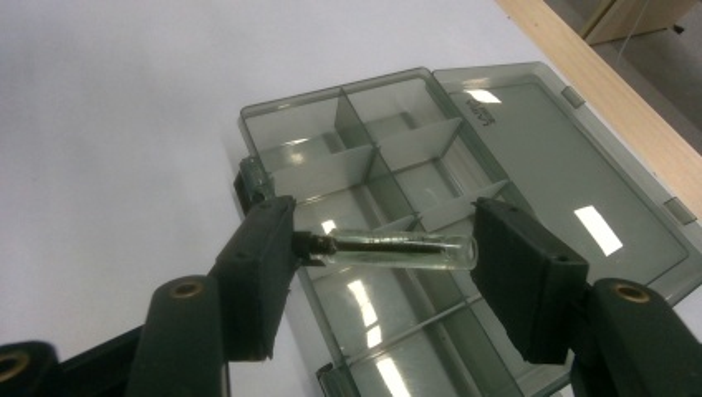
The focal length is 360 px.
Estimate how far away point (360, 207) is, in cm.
22.9
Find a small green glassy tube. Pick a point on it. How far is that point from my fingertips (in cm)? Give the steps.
Where the fingertips would meet: pixel (378, 219), depth: about 11.2 cm
Small green glassy tube: pixel (411, 250), depth: about 8.4 cm
Forward = object depth - fingertip depth = 8.4 - 11.2 = -2.8 cm
Right of the fingertips: about 0.5 cm
Down from the fingertips: about 0.6 cm
Distance = sqrt(forward^2 + right^2 + down^2) = sqrt((-2.8)^2 + 0.5^2 + 0.6^2) = 2.9 cm
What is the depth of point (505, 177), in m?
0.207
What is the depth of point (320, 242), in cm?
8.6
